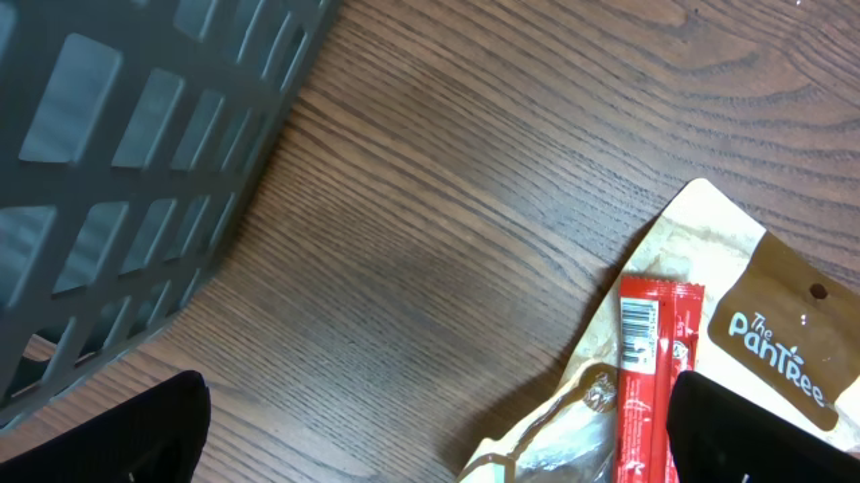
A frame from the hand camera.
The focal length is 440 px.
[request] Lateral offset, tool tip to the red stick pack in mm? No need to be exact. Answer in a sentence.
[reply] I need to move sideways to line up with the red stick pack, and the move is 103 millimetres right.
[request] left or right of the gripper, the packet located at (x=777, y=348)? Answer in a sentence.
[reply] The lateral correction needed for the packet located at (x=777, y=348) is to the right.
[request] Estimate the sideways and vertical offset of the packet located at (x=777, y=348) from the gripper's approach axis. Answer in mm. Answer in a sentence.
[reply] The alignment correction needed for the packet located at (x=777, y=348) in the end effector's frame is 158 millimetres right and 57 millimetres down.
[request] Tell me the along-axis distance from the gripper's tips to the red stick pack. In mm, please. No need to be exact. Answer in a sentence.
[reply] The approach depth from the fingertips to the red stick pack is about 91 millimetres.
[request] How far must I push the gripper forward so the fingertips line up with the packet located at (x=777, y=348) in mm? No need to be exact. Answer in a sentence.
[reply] Counting only the direction the gripper points, the packet located at (x=777, y=348) is ahead of the jaw tips by 85 millimetres.
